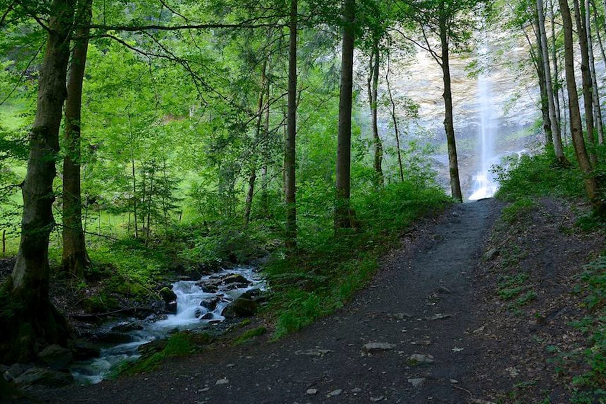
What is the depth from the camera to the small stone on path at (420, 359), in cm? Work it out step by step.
Edge pixels: (407, 358), (434, 359)
True span across the line of sight ≈ 29.2 cm
Span in the image = √((434 - 407)² + (359 - 358)²) = 27 px
Focal length ≈ 390 px
Depth = focal length · true span / span in the image = 390 · 29.2 / 27 = 421.8 cm
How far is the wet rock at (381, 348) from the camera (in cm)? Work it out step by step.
Edge pixels: (363, 348), (395, 345)
True span across the line of sight ≈ 39.8 cm
Span in the image = √((395 - 363)² + (348 - 345)²) = 32 px
Depth = focal length · true span / span in the image = 390 · 39.8 / 32 = 485.1 cm
